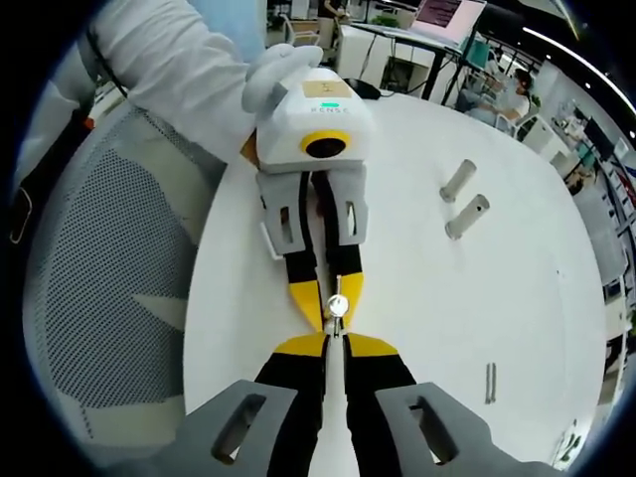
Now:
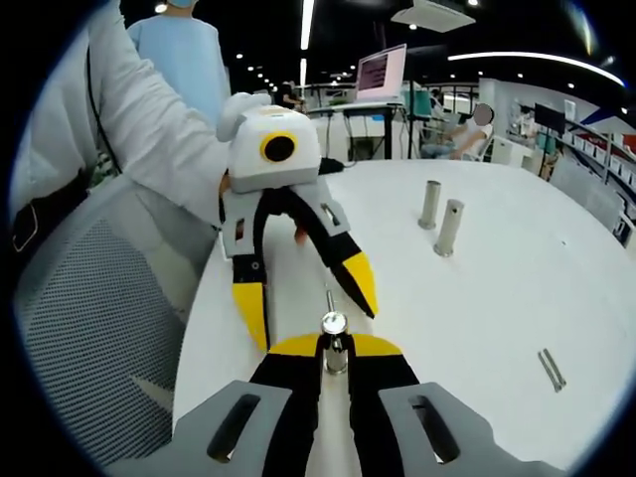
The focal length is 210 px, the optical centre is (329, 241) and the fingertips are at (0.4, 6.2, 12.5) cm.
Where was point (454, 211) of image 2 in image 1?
[478, 208]
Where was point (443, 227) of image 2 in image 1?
[461, 213]
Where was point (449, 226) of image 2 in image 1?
[468, 215]
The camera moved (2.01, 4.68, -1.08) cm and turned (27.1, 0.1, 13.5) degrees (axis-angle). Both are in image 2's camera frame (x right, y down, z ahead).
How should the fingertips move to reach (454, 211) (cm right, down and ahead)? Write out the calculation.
In image 1: (478, 208)
Lens distortion: too large to triangulate
Depth by eye: about 19.2 cm
Right of the camera: about 13.2 cm
Down from the camera: about -3.2 cm
Offset = (right, down, depth) - fingertips = (13.2, -3.2, 19.2) - (0.4, 6.2, 12.5) = (12.8, -9.4, 6.7) cm
Would closing now pinch that exact spot? no
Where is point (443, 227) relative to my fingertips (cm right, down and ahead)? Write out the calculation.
In image 1: (461, 213)
Lens distortion: too large to triangulate
Depth by eye: about 21.2 cm
Right of the camera: about 12.8 cm
Down from the camera: about -1.6 cm
Offset = (right, down, depth) - fingertips = (12.8, -1.6, 21.2) - (0.4, 6.2, 12.5) = (12.4, -7.8, 8.7) cm
Would closing now pinch that exact spot? no
